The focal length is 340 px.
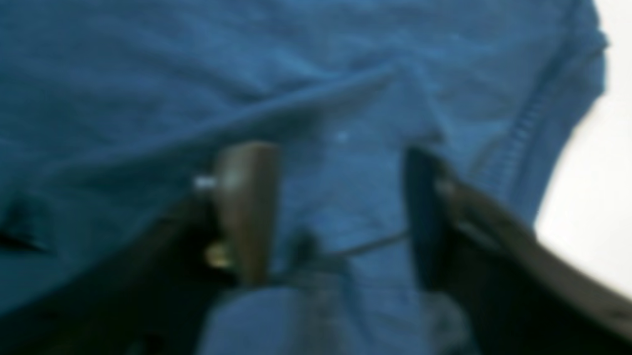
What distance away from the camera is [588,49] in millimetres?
155

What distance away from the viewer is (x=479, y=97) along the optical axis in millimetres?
150

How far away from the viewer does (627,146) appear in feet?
0.556

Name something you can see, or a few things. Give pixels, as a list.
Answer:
- t-shirt (124, 65)

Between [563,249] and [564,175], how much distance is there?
3.8cm

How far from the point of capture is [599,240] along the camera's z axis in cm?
16.8

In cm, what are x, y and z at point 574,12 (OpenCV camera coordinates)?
(12.4, -7.9, 16.0)

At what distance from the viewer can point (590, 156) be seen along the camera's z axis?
168 millimetres

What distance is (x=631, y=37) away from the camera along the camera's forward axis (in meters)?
0.171

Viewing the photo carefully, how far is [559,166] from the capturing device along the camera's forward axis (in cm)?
16.7

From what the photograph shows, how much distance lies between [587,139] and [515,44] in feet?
0.218

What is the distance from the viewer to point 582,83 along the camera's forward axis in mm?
154

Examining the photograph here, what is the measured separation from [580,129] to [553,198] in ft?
0.123

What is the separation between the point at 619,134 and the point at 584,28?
0.193ft

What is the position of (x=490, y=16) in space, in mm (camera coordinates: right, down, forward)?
(78, -72, 152)
